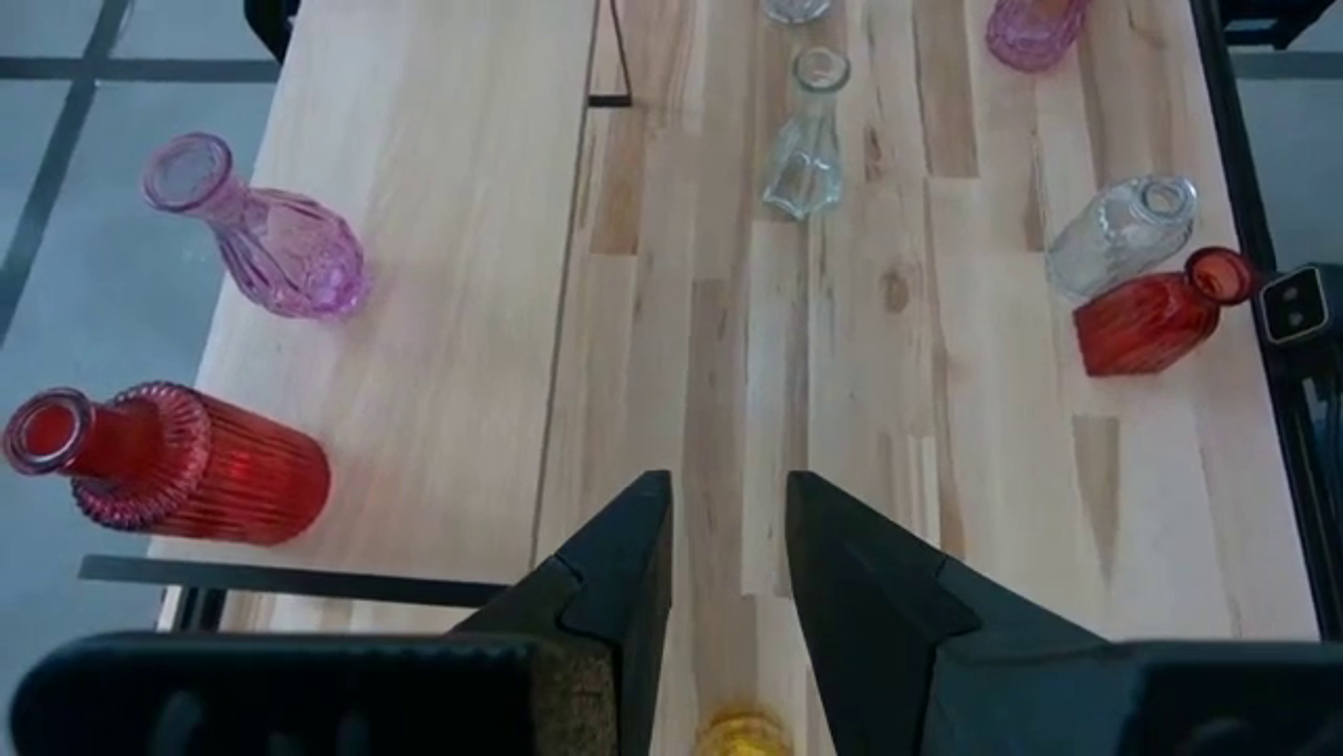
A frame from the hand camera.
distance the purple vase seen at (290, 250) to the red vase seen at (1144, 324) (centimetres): 48.8
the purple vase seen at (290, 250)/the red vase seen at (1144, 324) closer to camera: purple vase
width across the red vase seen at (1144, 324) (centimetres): 5.7
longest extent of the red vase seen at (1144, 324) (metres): 0.111
